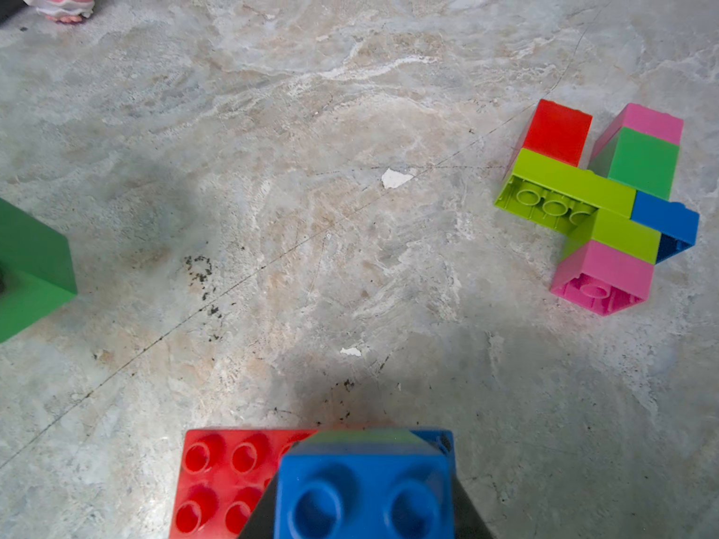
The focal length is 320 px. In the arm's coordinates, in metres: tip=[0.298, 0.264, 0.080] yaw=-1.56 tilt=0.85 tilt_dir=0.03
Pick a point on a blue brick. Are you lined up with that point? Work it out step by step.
Blue brick: at (390, 523)
Spot straight below the gripper: (358, 459)
Gap right in the image ≈ 0.006 m
Gap up in the image ≈ -0.005 m
Image right, in the arm's axes = (cos(yaw), sin(yaw)) = (cos(-1.56), sin(-1.56)) = (0.011, -1.000)
Image up, in the arm's axes = (-sin(yaw), cos(yaw)) = (1.000, 0.011)
Move = gap right · image right + gap up · image up = 0.006 · (0.011, -1.000) + (-0.005) · (1.000, 0.011) = (-0.005, -0.006) m
New position = tip + move = (0.298, 0.264) + (-0.005, -0.006) = (0.293, 0.258) m
Length of the move = √((-0.005)² + (-0.006)²) = 0.008 m
Lined up (within 0.02 m)? 0.008 < 0.02, so yes
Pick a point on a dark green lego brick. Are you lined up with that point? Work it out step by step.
Dark green lego brick: at (637, 159)
Spot straight below the gripper: (358, 459)
Gap right in the image ≈ 0.165 m
Gap up in the image ≈ 0.146 m
Image right, in the arm's axes = (cos(yaw), sin(yaw)) = (cos(-1.56), sin(-1.56)) = (0.011, -1.000)
Image up, in the arm's axes = (-sin(yaw), cos(yaw)) = (1.000, 0.011)
Move = gap right · image right + gap up · image up = 0.165 · (0.011, -1.000) + 0.146 · (1.000, 0.011) = (0.148, -0.163) m
New position = tip + move = (0.298, 0.264) + (0.148, -0.163) = (0.446, 0.101) m
Length of the move = √(0.148² + (-0.163)²) = 0.220 m
Lined up (within 0.02 m)? 0.220 ≥ 0.02, so no
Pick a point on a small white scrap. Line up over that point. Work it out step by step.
Small white scrap: at (393, 179)
Spot straight below the gripper: (358, 459)
Gap right in the image ≈ 0.022 m
Gap up in the image ≈ 0.155 m
Image right, in the arm's axes = (cos(yaw), sin(yaw)) = (cos(-1.56), sin(-1.56)) = (0.011, -1.000)
Image up, in the arm's axes = (-sin(yaw), cos(yaw)) = (1.000, 0.011)
Move = gap right · image right + gap up · image up = 0.022 · (0.011, -1.000) + 0.155 · (1.000, 0.011) = (0.155, -0.020) m
New position = tip + move = (0.298, 0.264) + (0.155, -0.020) = (0.453, 0.244) m
Length of the move = √(0.155² + (-0.020)²) = 0.156 m
Lined up already (within 0.02 m)? 0.156 ≥ 0.02, so no
